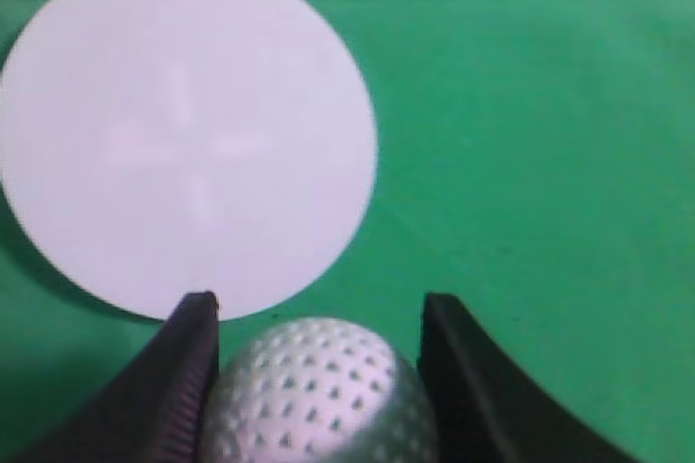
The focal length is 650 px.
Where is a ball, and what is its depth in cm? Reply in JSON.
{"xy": [320, 417], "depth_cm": 8.9}
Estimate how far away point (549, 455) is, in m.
0.071
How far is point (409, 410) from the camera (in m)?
0.096
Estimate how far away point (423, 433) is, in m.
0.096
